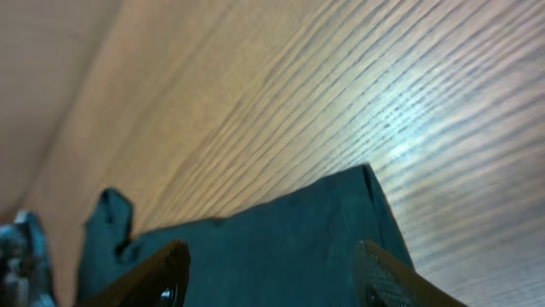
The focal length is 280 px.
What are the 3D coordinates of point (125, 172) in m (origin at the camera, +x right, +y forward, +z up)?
(-0.208, 0.396, -0.029)

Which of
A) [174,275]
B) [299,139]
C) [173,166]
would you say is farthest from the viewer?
[173,166]

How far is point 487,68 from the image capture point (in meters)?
0.166

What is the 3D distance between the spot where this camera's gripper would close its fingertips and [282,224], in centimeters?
16.0

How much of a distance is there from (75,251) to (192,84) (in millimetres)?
418

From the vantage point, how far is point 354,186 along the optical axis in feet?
0.702

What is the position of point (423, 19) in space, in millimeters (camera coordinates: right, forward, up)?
(104, 185, 90)

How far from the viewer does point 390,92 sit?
0.648 ft

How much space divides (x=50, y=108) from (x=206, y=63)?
36.8 cm

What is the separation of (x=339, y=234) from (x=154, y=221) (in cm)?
25.1

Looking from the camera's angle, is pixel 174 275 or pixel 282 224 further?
pixel 282 224

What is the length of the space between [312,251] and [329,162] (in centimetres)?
7.8

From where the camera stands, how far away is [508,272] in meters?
0.164

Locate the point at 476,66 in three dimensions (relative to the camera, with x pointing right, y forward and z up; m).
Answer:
(0.128, 0.170, 0.053)

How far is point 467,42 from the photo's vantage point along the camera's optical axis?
0.564 ft

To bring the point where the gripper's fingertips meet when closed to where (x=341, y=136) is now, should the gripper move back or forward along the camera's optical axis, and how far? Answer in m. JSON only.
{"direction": "forward", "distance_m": 0.124}

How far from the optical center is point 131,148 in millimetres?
386

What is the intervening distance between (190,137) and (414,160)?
23.1 centimetres

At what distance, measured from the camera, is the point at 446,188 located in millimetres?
180

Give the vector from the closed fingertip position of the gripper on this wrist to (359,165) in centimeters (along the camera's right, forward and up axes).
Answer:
(6.9, 11.6, 2.5)

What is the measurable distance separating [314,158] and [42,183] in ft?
2.086

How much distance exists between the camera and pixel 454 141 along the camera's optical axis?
0.580 feet

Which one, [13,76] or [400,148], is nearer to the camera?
[400,148]

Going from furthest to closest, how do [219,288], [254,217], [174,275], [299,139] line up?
[219,288], [254,217], [299,139], [174,275]

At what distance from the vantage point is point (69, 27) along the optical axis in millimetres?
393

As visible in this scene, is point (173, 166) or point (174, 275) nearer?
point (174, 275)

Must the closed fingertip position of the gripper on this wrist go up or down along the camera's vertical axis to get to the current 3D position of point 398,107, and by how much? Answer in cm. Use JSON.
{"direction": "up", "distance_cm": 6.6}
